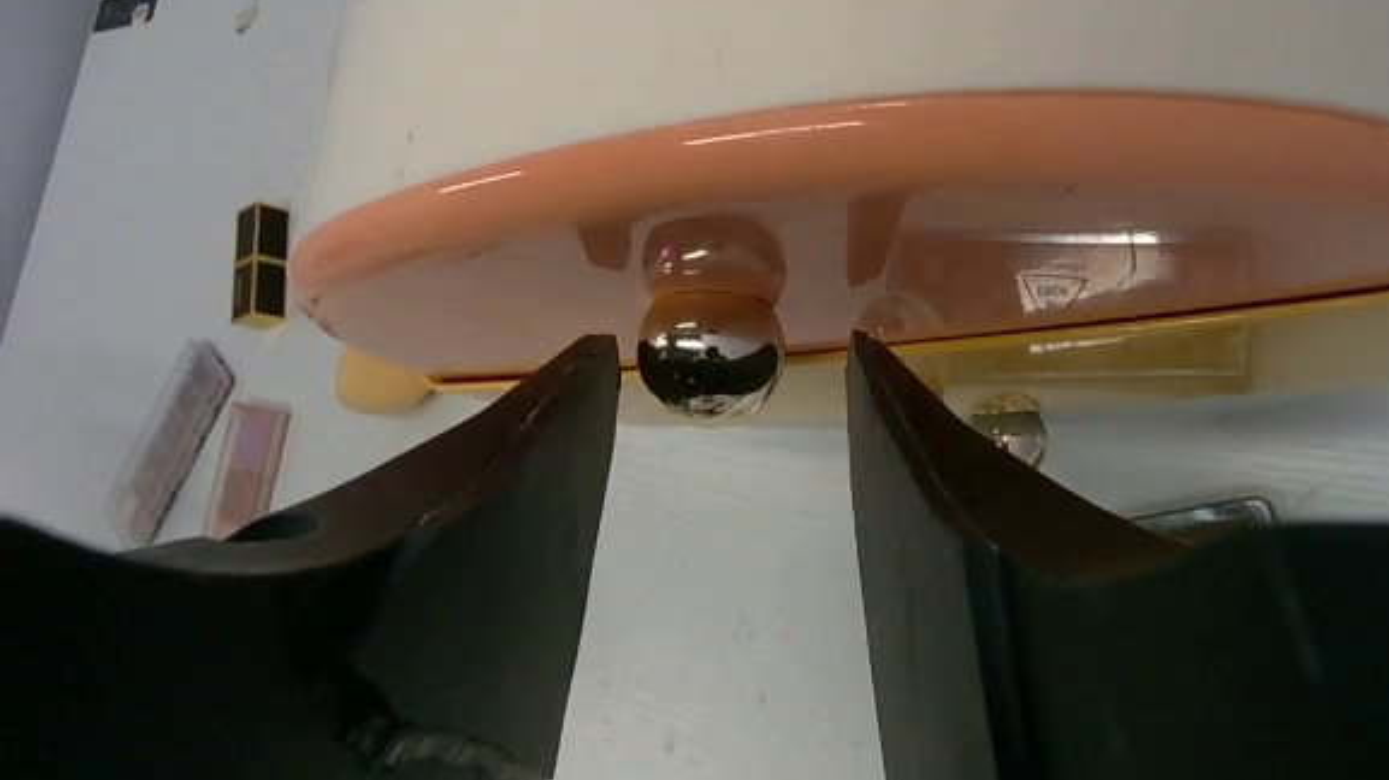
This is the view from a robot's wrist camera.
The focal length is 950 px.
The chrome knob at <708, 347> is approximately 2 centimeters in width.
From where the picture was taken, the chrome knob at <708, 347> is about 14 centimeters away.
